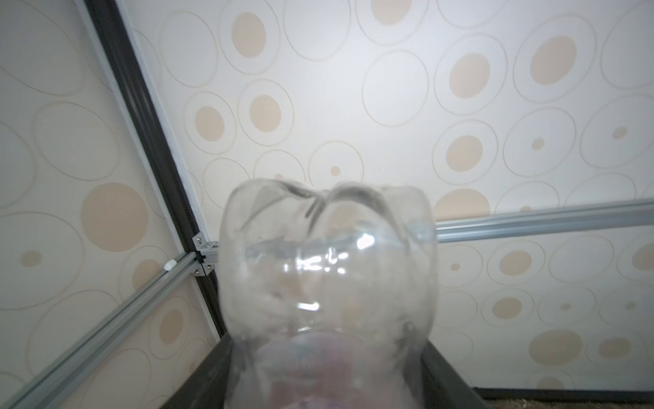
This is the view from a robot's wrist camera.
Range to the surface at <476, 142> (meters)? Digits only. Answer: 0.380
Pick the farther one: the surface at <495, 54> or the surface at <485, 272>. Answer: surface at <485, 272>
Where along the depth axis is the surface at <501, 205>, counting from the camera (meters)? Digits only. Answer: 0.414
